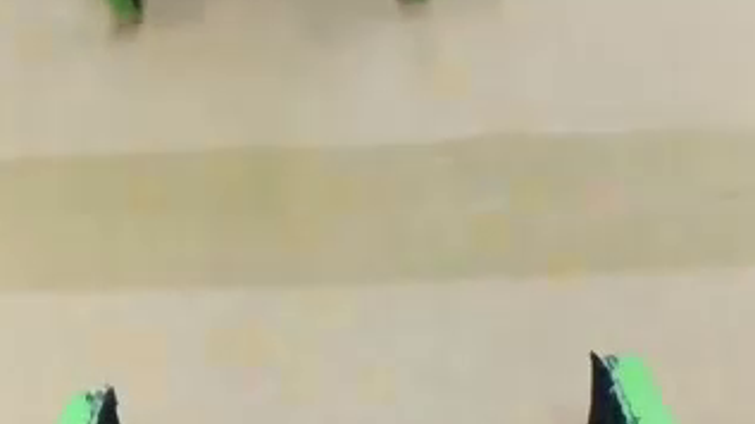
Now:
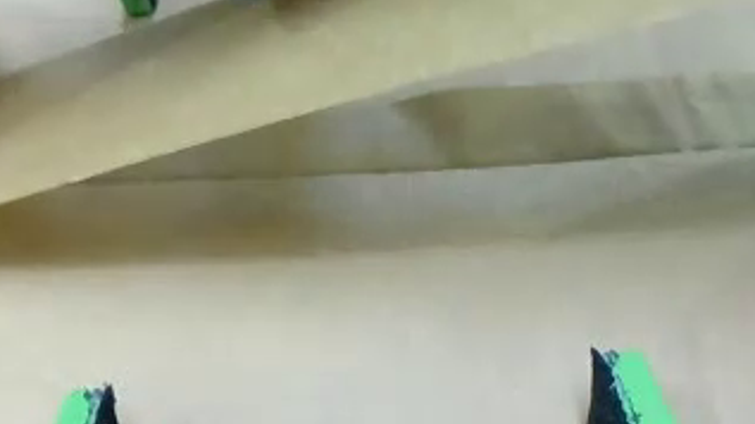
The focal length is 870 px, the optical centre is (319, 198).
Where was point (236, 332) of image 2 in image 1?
[312, 367]
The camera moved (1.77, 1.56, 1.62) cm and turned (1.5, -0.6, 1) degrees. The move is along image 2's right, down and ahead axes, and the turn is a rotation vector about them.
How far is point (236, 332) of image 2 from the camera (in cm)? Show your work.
Match in image 1: (312, 367)
Lens distortion: small
With the camera's turn undone = (312, 367) rotated by (-1.5, 0.6, -1) degrees = (324, 391)
Disparity in x = 324 − 236 = 88 px
Pixels from centre = 324 − 319 = 5 px
Depth = (focal length × move right − pixels from centre × move ahead) / disparity = (870 × 1.77 − 5 × 1.62) / 88 = (1539.9 − 8.1) / 88 = 1531.8 / 88 = 17.4 cm
